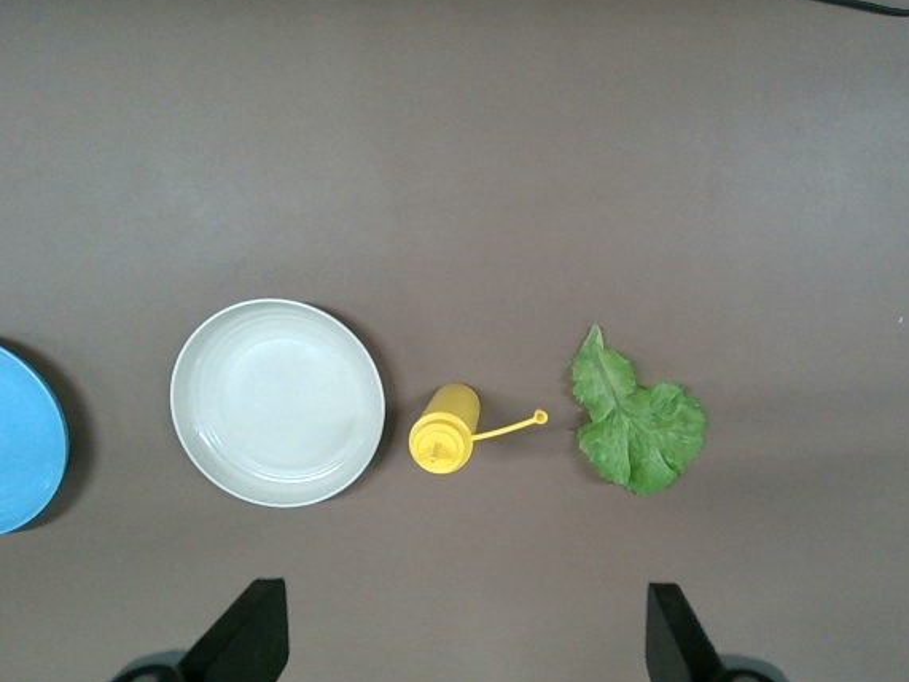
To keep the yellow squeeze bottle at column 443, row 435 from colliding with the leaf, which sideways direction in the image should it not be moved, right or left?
Right.
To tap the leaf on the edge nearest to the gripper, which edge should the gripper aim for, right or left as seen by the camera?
Left.
